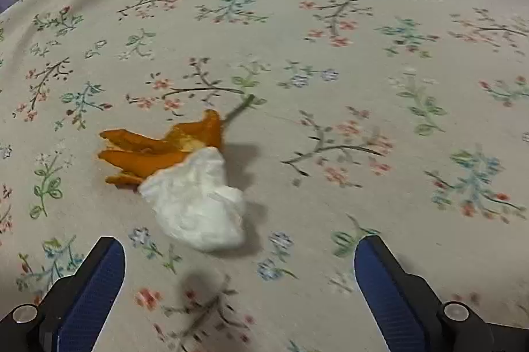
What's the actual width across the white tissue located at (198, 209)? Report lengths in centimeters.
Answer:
The real-world width of the white tissue located at (198, 209) is close to 3.5 centimeters.
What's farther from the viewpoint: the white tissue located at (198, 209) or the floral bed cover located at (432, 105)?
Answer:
As for the white tissue located at (198, 209) and the floral bed cover located at (432, 105), the farther away is the floral bed cover.
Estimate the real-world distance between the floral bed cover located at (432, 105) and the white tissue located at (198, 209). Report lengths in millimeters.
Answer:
The real-world distance between the floral bed cover located at (432, 105) and the white tissue located at (198, 209) is approximately 137 millimeters.
